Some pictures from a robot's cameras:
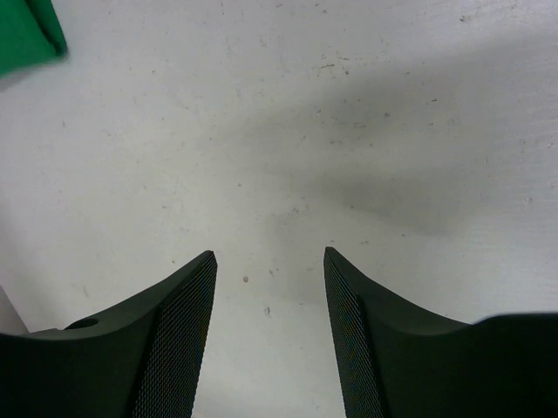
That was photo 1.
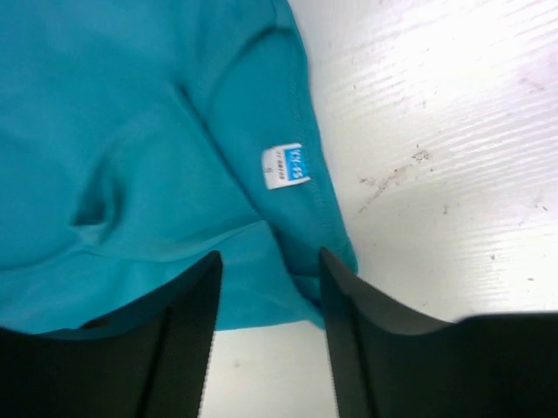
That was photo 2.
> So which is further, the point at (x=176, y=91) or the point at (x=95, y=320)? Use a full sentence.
Looking at the point at (x=176, y=91) and the point at (x=95, y=320), the one further back is the point at (x=176, y=91).
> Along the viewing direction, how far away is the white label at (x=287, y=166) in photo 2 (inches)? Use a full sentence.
By my estimate, the white label at (x=287, y=166) in photo 2 is 8.4 in from the camera.
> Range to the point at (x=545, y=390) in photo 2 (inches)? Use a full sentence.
The distance from the camera to the point at (x=545, y=390) in photo 2 is 1.2 in.
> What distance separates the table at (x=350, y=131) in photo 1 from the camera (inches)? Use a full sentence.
Seen from the camera, the table at (x=350, y=131) in photo 1 lies at a depth of 6.1 in.
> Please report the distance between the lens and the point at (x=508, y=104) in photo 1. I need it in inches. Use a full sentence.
The distance between the lens and the point at (x=508, y=104) in photo 1 is 4.8 in.
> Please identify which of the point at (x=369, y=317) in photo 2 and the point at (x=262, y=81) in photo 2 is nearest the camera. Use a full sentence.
The point at (x=369, y=317) in photo 2 and the point at (x=262, y=81) in photo 2 differ in depth, and the closer of them is the point at (x=369, y=317) in photo 2.
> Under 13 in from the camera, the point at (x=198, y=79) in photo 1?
yes
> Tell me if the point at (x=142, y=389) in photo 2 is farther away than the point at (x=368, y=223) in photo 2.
no
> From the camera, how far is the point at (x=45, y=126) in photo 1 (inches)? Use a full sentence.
The camera sees the point at (x=45, y=126) in photo 1 at a depth of 10.9 in.
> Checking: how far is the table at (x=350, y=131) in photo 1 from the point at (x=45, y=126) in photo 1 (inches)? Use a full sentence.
The segment joining the table at (x=350, y=131) in photo 1 and the point at (x=45, y=126) in photo 1 has a length of 10.1 in.
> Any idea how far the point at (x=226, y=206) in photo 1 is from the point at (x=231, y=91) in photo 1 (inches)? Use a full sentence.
The vector from the point at (x=226, y=206) in photo 1 to the point at (x=231, y=91) in photo 1 has a length of 2.8 in.
